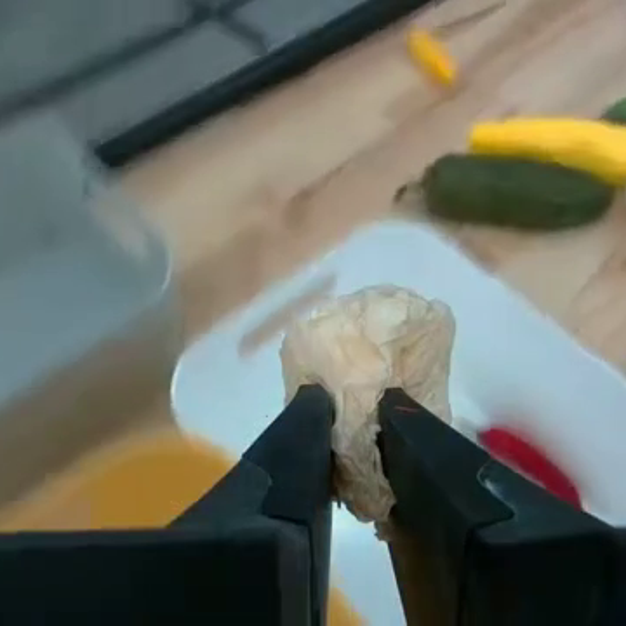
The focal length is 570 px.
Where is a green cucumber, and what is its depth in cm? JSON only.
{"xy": [510, 192], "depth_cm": 35.1}
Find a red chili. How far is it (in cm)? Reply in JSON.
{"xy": [522, 452], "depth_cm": 27.2}
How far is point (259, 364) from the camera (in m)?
0.251
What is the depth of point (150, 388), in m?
0.285
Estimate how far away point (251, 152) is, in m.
0.401
